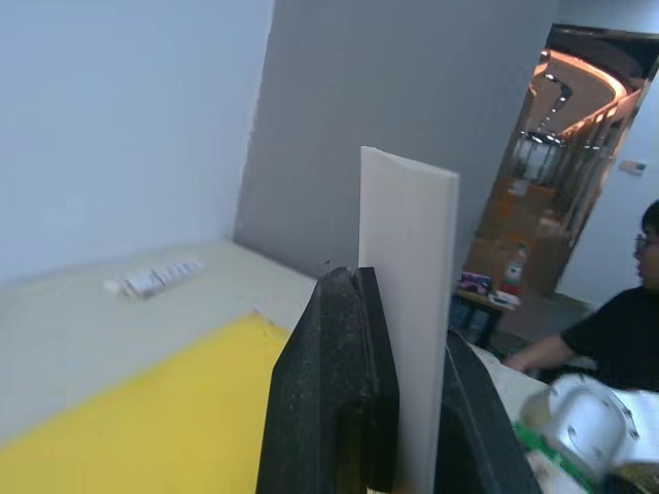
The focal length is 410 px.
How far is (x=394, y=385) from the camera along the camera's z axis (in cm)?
6.1

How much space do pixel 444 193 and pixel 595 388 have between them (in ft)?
1.09

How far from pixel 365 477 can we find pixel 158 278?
667 millimetres

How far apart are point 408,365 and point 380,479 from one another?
1.9 centimetres

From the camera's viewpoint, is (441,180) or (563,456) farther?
(563,456)

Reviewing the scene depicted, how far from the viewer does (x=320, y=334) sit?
66 millimetres

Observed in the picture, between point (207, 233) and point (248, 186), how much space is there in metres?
0.14

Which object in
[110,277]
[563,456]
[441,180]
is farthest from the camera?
[110,277]

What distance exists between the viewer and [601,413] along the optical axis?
0.948 feet

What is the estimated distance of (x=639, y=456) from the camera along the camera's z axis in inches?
10.82

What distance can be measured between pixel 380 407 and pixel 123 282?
2.193ft

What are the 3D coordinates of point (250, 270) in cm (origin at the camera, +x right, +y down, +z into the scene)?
(-14.8, 5.0, 80.4)

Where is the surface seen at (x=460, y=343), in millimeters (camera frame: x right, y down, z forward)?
(23, 17, 68)

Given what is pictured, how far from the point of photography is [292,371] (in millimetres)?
63

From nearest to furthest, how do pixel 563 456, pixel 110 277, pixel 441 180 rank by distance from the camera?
pixel 441 180
pixel 563 456
pixel 110 277

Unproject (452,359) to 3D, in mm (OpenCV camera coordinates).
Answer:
(20, 19, 65)

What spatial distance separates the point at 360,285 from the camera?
0.08 metres

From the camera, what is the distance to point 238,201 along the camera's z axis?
94.6 cm

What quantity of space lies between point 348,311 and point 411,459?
25mm

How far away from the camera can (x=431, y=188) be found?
5.9 cm

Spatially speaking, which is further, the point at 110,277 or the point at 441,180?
the point at 110,277

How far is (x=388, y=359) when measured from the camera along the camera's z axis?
2.51 inches
